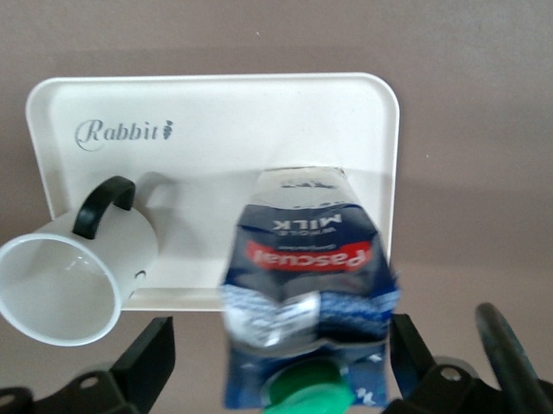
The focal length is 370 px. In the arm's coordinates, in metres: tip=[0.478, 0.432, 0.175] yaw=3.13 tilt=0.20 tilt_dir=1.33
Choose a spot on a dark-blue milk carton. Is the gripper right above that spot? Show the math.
Dark-blue milk carton: pixel (309, 286)
Where the gripper would land: (282, 321)
Offset right in the picture ≈ 0.013 m
Offset up in the picture ≈ 0.028 m
Picture right, in the arm's axes = (cos(yaw), sin(yaw)) = (cos(3.13), sin(3.13)) = (-1.000, 0.012)
Picture up, in the arm's axes = (-sin(yaw), cos(yaw)) = (-0.012, -1.000)
Move = offset right × picture right + offset up × picture up = 0.013 × (-1.000, 0.012) + 0.028 × (-0.012, -1.000) = (-0.013, -0.028) m
Goal = tip + move = (0.478, 0.432) + (-0.013, -0.028) = (0.465, 0.404) m
Distance to move = √((-0.013)² + (-0.028)²) = 0.031 m
Lined up (within 0.02 m)? 0.031 ≥ 0.02, so no
